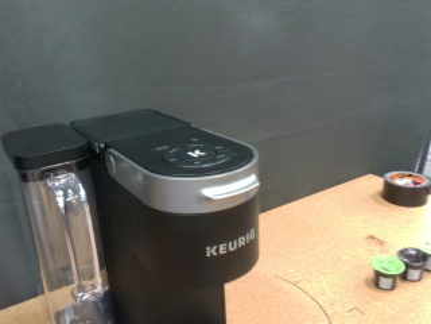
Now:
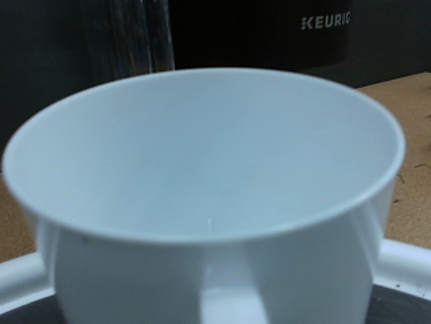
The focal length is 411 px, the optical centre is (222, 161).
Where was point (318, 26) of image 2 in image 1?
[222, 251]
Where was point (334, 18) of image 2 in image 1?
[238, 241]
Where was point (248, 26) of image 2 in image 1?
[159, 246]
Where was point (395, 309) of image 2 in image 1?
out of view
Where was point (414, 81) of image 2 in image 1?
[356, 188]
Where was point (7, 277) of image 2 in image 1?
out of view
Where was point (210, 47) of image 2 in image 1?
[131, 246]
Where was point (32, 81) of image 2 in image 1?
out of view
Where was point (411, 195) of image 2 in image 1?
out of view
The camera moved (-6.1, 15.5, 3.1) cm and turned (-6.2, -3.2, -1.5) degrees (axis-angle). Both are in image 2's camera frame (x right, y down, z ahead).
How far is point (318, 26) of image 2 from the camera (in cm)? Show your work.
Same point in image 1: (222, 251)
Lens distortion: small
With the camera's turn undone = (222, 251) rotated by (6.2, 3.2, 1.5) degrees = (243, 206)
Shift in y = 206 - 26 = 180 px
Pixels from centre = 206 - 161 = 45 px
Depth = (focal length · move down - pixels from centre · move ahead) / shift = (411 · 15.5 - 45 · 3.1) / 180 = (6370.5 - 139.5) / 180 = 6231 / 180 = 34.6 cm
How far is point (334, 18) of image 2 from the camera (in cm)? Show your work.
Same point in image 1: (238, 241)
Lens distortion: small
With the camera's turn undone = (238, 241) rotated by (6.2, 3.2, 1.5) degrees = (259, 196)
Shift in y = 196 - 18 = 178 px
Pixels from centre = 196 - 161 = 35 px
Depth = (focal length · move down - pixels from centre · move ahead) / shift = (411 · 15.5 - 35 · 3.1) / 178 = (6370.5 - 108.5) / 178 = 6262 / 178 = 35.2 cm
